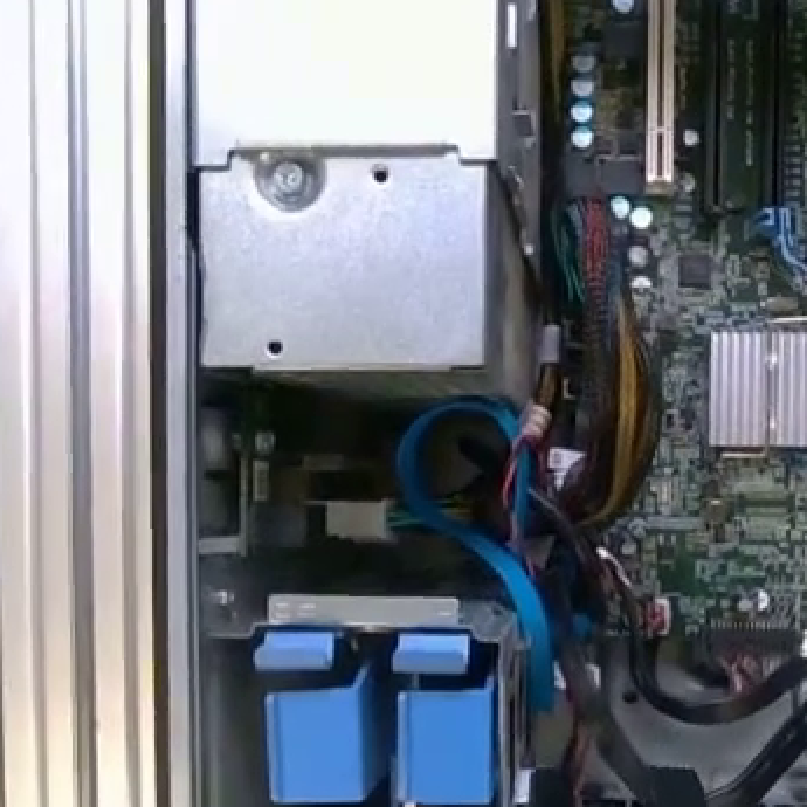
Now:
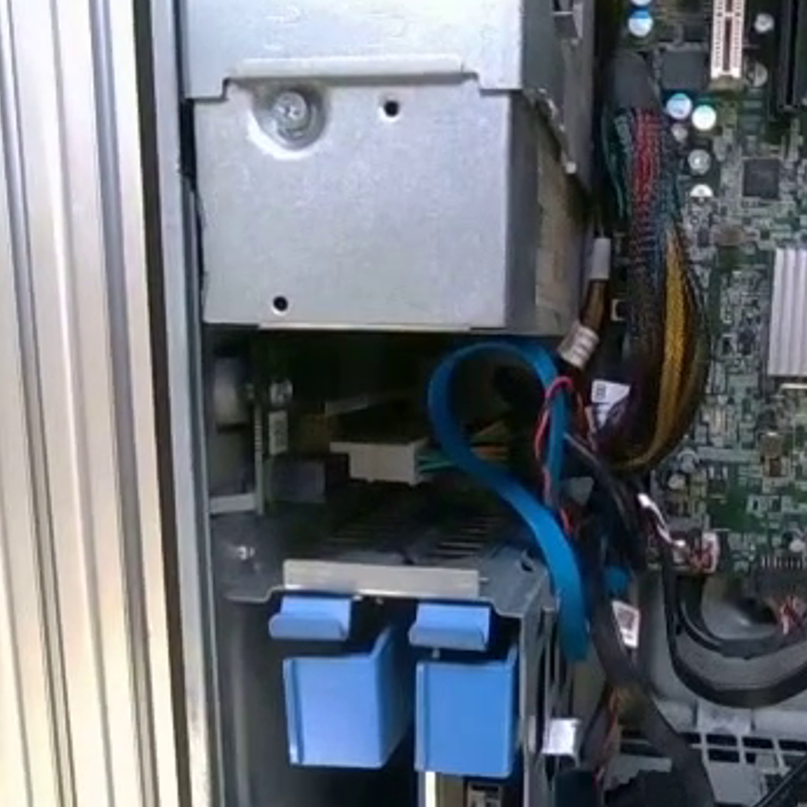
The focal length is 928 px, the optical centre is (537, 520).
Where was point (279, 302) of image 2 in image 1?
[273, 347]
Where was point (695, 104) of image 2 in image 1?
[633, 205]
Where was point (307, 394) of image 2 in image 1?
[287, 450]
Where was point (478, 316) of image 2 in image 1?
[459, 356]
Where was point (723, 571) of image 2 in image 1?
[676, 634]
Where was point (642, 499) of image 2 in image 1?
[600, 552]
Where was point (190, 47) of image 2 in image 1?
[199, 123]
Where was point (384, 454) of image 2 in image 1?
[357, 511]
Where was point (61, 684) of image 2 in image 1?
[1, 782]
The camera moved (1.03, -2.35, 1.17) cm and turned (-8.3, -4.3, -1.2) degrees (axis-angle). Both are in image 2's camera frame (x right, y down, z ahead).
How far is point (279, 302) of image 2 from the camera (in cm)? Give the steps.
In image 1: (273, 347)
Lens distortion: small
With the camera's turn undone = (273, 347) rotated by (8.3, 4.3, 1.2) degrees = (343, 203)
Parallax in y = 203 - 302 = -99 px
Pixels from centre = 203 - 520 = -317 px
Depth = (focal length · move down - pixels from centre · move ahead) / parallax = (928 · (-2.35) - (-317) · 1.17) / (-99) = (-2180.8 - (-370.89)) / (-99) = -1809.91 / (-99) = 18.3 cm
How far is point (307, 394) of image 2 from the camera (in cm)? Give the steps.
In image 1: (287, 450)
Lens distortion: small
With the camera's turn undone = (287, 450) rotated by (8.3, 4.3, 1.2) degrees = (359, 310)
Parallax in y = 310 - 394 = -84 px
Pixels from centre = 310 - 520 = -210 px
Depth = (focal length · move down - pixels from centre · move ahead) / parallax = (928 · (-2.35) - (-210) · 1.17) / (-84) = (-2180.8 - (-245.7)) / (-84) = -1935.1 / (-84) = 23.0 cm
